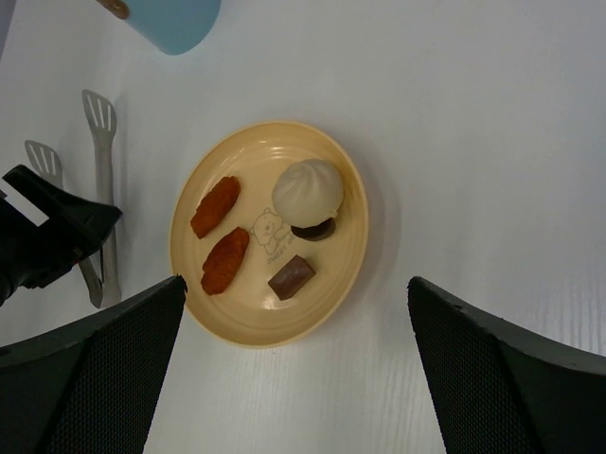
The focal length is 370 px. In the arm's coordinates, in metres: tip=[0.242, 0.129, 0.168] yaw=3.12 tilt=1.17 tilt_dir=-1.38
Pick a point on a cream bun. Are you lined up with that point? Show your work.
Cream bun: at (308, 192)
Where the gripper would land if lowered vertically: (384, 301)
Offset right in the picture ≈ -0.041 m
Offset up in the picture ≈ 0.078 m
Picture right, in the arm's axes = (cos(yaw), sin(yaw)) = (cos(3.12), sin(3.12)) = (-1.000, 0.022)
Picture up, in the arm's axes = (-sin(yaw), cos(yaw)) = (-0.022, -1.000)
Move = offset right * picture right + offset up * picture up = -0.041 * (-1.000, 0.022) + 0.078 * (-0.022, -1.000) = (0.039, -0.079) m
New position = tip + move = (0.242, 0.129) + (0.039, -0.079) = (0.281, 0.050) m
Distance to move = sqrt(0.039^2 + (-0.079)^2) = 0.088 m
Lined up (within 0.02 m)? 0.088 >= 0.02, so no
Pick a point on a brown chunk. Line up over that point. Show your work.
Brown chunk: at (290, 276)
Where the gripper would land if lowered vertically: (384, 301)
Offset right in the picture ≈ -0.070 m
Offset up in the picture ≈ 0.020 m
Picture right, in the arm's axes = (cos(yaw), sin(yaw)) = (cos(3.12), sin(3.12)) = (-1.000, 0.022)
Picture up, in the arm's axes = (-sin(yaw), cos(yaw)) = (-0.022, -1.000)
Move = offset right * picture right + offset up * picture up = -0.070 * (-1.000, 0.022) + 0.020 * (-0.022, -1.000) = (0.070, -0.022) m
New position = tip + move = (0.242, 0.129) + (0.070, -0.022) = (0.312, 0.107) m
Distance to move = sqrt(0.070^2 + (-0.022)^2) = 0.073 m
Already lined up (within 0.02 m)? 0.073 >= 0.02, so no
